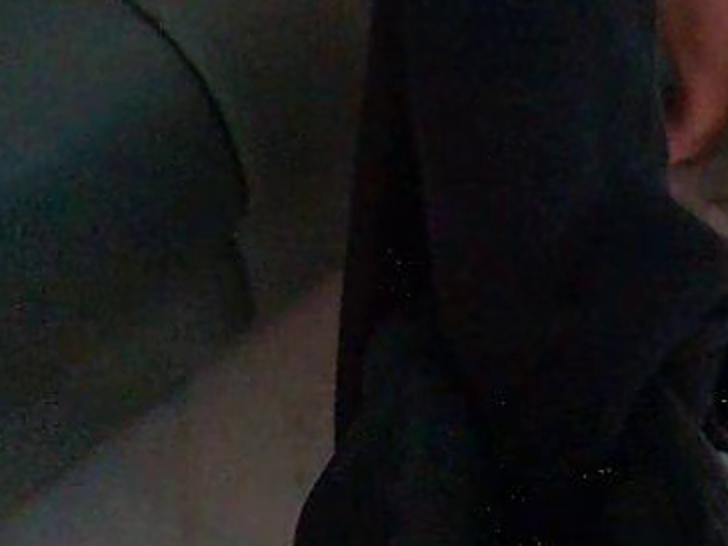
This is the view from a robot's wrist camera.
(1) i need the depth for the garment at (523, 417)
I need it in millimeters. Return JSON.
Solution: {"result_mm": 64}
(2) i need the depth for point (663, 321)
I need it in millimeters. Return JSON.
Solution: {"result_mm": 64}
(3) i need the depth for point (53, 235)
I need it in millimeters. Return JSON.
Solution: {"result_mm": 512}
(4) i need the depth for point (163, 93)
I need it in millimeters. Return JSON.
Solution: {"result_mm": 509}
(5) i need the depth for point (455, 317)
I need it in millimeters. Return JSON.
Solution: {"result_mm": 70}
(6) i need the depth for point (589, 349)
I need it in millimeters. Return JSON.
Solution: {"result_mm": 63}
